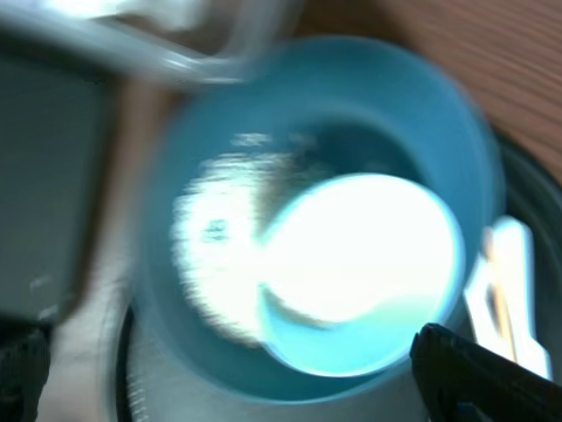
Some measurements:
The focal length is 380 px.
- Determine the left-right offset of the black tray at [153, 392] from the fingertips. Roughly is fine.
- 5 cm left
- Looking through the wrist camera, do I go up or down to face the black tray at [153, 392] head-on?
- Down
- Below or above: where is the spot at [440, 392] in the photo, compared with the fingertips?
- Below
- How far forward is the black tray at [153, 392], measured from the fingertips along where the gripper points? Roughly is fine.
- 11 cm
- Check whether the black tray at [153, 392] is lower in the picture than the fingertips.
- Yes
